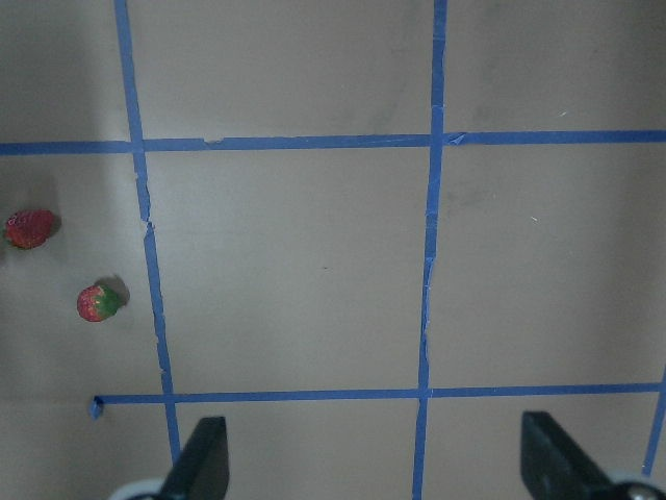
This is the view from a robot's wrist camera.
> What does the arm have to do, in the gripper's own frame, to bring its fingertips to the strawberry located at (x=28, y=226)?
10 inches left, 2 inches up, 9 inches forward
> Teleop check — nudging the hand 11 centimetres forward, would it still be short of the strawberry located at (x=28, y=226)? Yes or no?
yes
